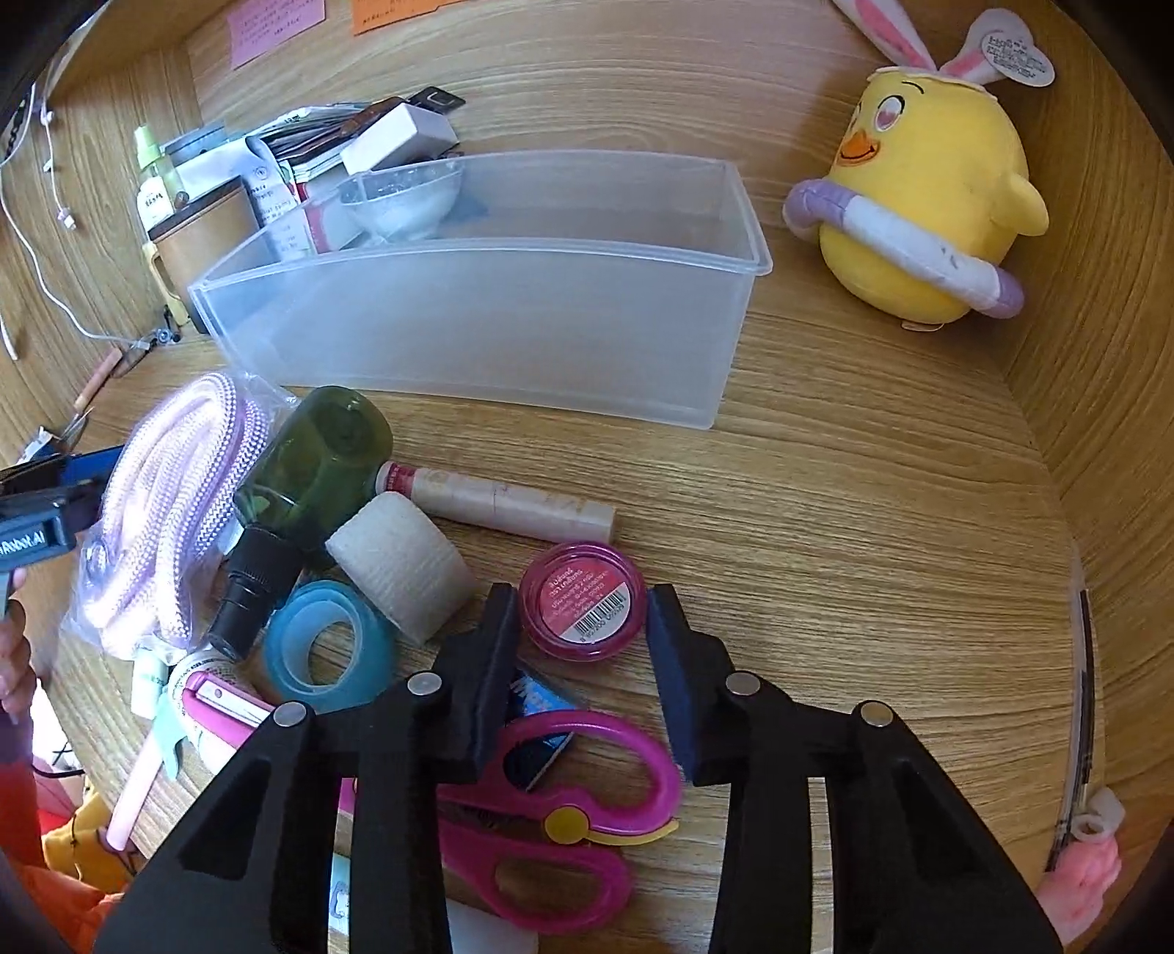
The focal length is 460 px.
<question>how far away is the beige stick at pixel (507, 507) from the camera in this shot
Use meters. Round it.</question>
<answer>0.14 m.</answer>
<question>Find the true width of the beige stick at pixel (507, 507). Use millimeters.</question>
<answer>15 mm.</answer>
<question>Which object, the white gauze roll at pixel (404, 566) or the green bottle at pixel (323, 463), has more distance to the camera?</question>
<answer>The green bottle.</answer>
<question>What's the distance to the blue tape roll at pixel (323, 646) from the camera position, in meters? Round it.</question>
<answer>0.12 m.</answer>
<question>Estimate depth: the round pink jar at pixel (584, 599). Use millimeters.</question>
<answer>118 mm.</answer>
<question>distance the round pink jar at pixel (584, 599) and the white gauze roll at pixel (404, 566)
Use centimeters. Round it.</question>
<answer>5 cm.</answer>
